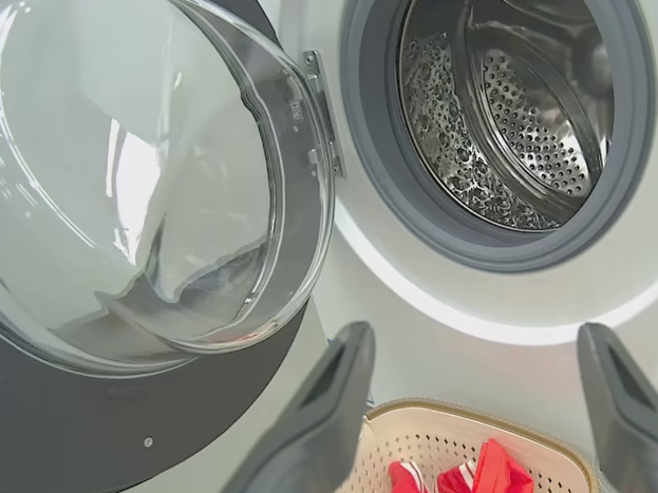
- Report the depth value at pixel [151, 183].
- 15.3 in
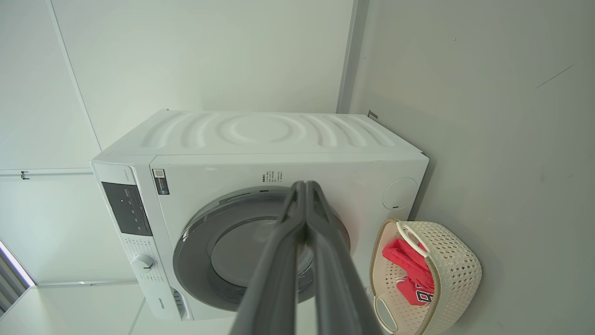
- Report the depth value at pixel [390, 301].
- 26.1 in
